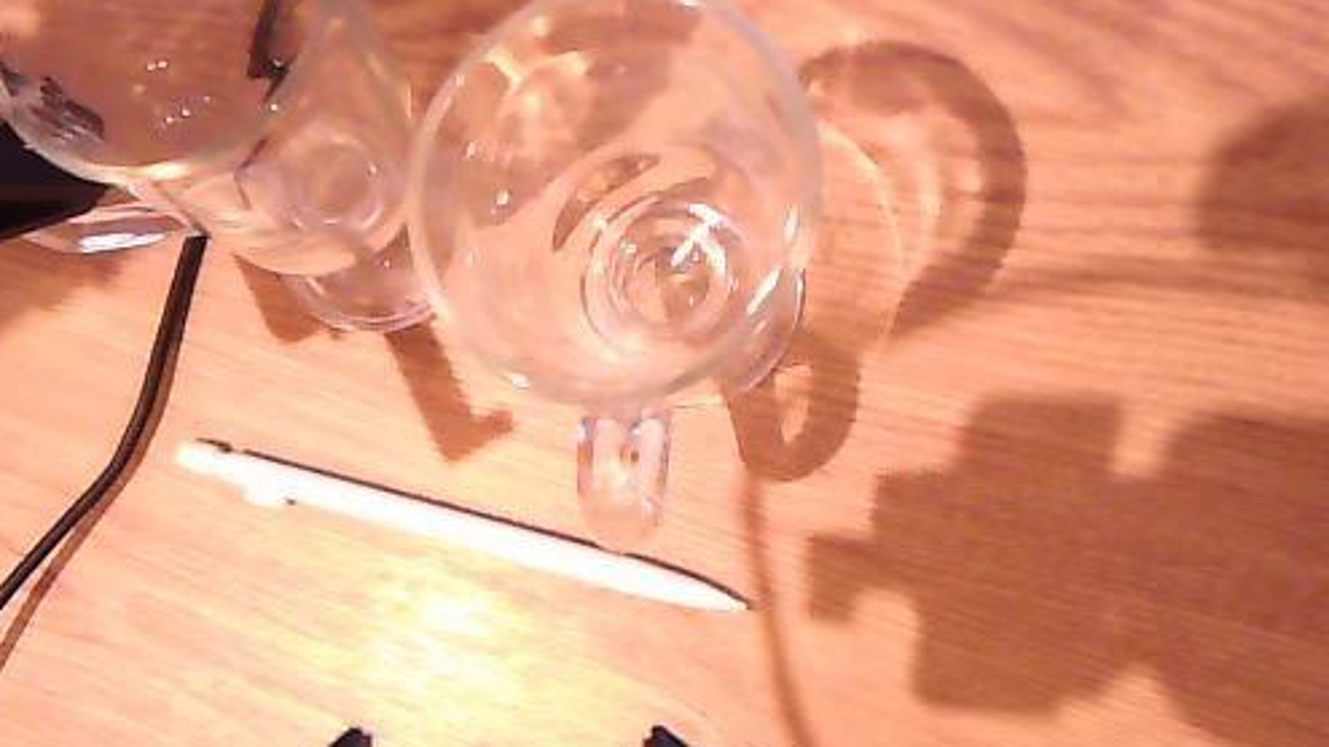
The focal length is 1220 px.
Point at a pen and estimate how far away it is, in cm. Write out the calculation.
Location: (269, 479)
Opposite edges: (179, 458), (747, 608)
Span in pixels = sqrt((747 - 179)**2 + (608 - 458)**2) = 587 px
Physical span ~ 15.0 cm
Distance from the camera = focal length * physical span / span in pixels = 1220 * 15.0 / 587 = 31.2 cm
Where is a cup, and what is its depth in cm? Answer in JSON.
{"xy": [181, 47], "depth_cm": 23.9}
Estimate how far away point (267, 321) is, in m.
0.319
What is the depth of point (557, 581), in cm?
30.0
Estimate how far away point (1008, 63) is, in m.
0.272
